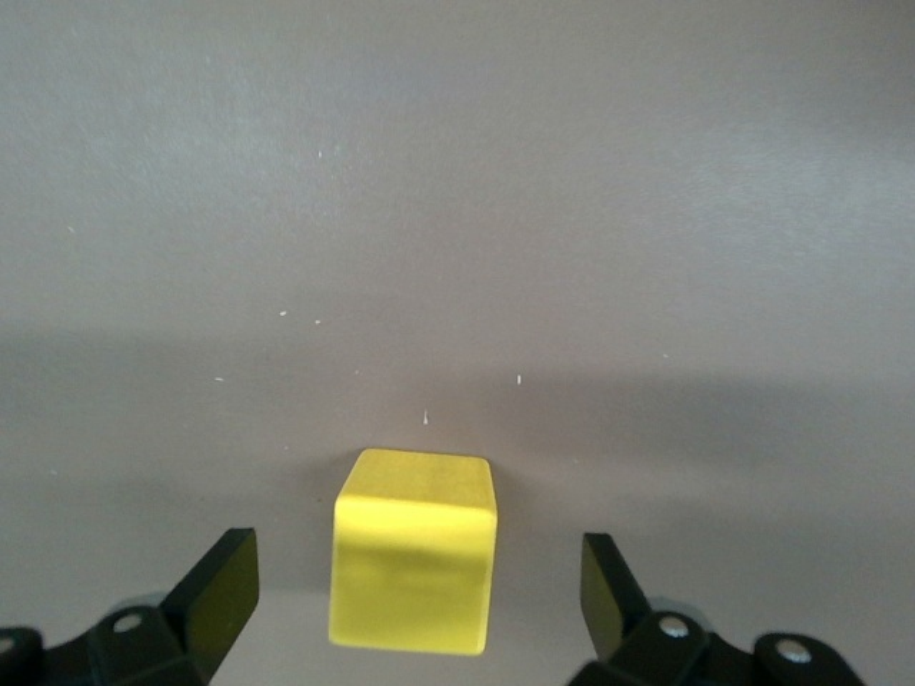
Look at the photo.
What's the grasp width for the yellow block at x=416, y=552? (in centimeters) A rough figure will do.

5

Please report the distance between the lens and the yellow block at x=416, y=552. (in centimeters) A rough figure will do.

16

